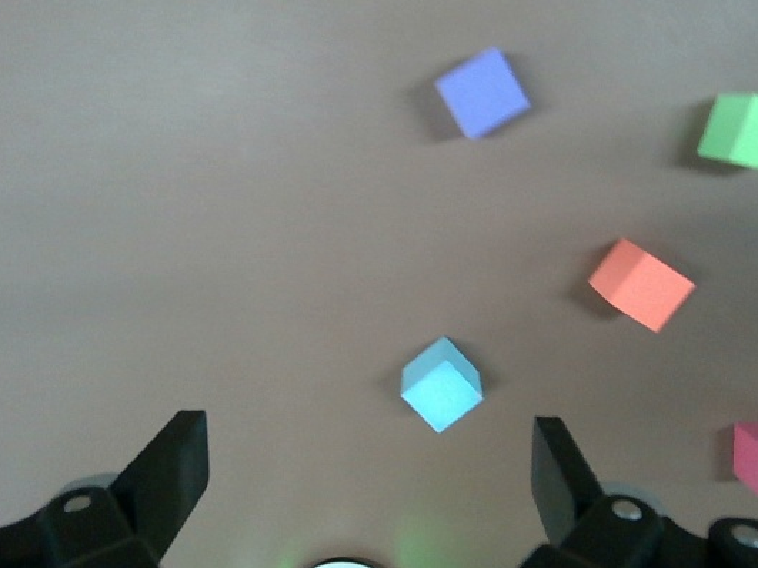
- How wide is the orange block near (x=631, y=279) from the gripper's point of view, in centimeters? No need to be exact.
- The breadth of the orange block near (x=631, y=279) is about 8 centimetres.
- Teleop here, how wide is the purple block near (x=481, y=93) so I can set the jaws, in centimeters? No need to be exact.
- A gripper closing on the purple block near (x=481, y=93) needs an opening of about 6 centimetres.
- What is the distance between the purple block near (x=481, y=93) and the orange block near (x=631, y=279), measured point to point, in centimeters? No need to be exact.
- Measured in 3D, the distance from the purple block near (x=481, y=93) to the orange block near (x=631, y=279) is 23 centimetres.
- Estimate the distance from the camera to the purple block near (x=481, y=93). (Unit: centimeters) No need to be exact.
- In camera coordinates, the purple block near (x=481, y=93) has a depth of 49 centimetres.
